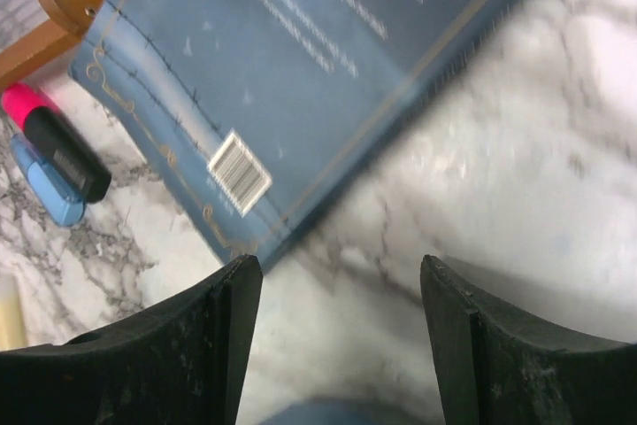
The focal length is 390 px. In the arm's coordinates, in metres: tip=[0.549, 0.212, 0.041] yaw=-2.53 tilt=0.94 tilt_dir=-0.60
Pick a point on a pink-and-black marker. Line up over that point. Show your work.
Pink-and-black marker: pixel (54, 139)
Going straight down, the gripper lands at: (360, 257)
Error right in the picture ≈ -0.206 m
Error up in the picture ≈ 0.066 m
Picture right, in the arm's axes = (cos(yaw), sin(yaw)) = (cos(-2.53), sin(-2.53)) = (-0.819, -0.574)
Picture up, in the arm's axes = (-sin(yaw), cos(yaw)) = (0.574, -0.819)
Move = error right × picture right + error up × picture up = -0.206 × (-0.819, -0.574) + 0.066 × (0.574, -0.819) = (0.207, 0.064) m
Target = tip + move = (0.549, 0.212) + (0.207, 0.064) = (0.756, 0.276) m
Distance to move = √(0.207² + 0.064²) = 0.217 m
Already lined up (within 0.02 m)? 0.217 ≥ 0.02, so no
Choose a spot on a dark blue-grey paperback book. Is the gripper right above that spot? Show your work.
Dark blue-grey paperback book: pixel (260, 90)
Going straight down, the gripper lands at: (360, 257)
Error right in the picture ≈ -0.035 m
Error up in the picture ≈ 0.071 m
Picture right, in the arm's axes = (cos(yaw), sin(yaw)) = (cos(-2.53), sin(-2.53)) = (-0.819, -0.574)
Picture up, in the arm's axes = (-sin(yaw), cos(yaw)) = (0.574, -0.819)
Move = error right × picture right + error up × picture up = -0.035 × (-0.819, -0.574) + 0.071 × (0.574, -0.819) = (0.069, -0.038) m
Target = tip + move = (0.549, 0.212) + (0.069, -0.038) = (0.618, 0.174) m
Distance to move = √(0.069² + (-0.038)²) = 0.079 m
Lined up (within 0.02 m)? 0.079 ≥ 0.02, so no
